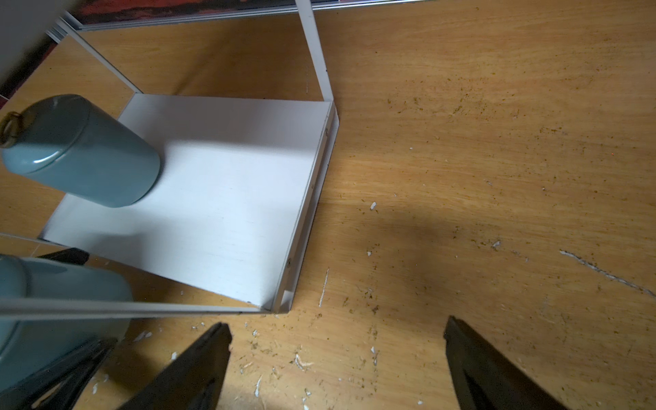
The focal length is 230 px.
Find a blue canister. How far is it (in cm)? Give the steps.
Location: (67, 146)
Edge pixels: (63, 191), (95, 105)
Span in the image = sqrt((95 - 63)**2 + (191 - 105)**2) = 92 px
Real span ~ 7.4 cm
Distance = focal length * real span / span in the image = 230 * 7.4 / 92 = 18.5 cm
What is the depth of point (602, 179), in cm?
19.9
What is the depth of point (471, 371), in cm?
8.0
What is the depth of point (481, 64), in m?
0.268
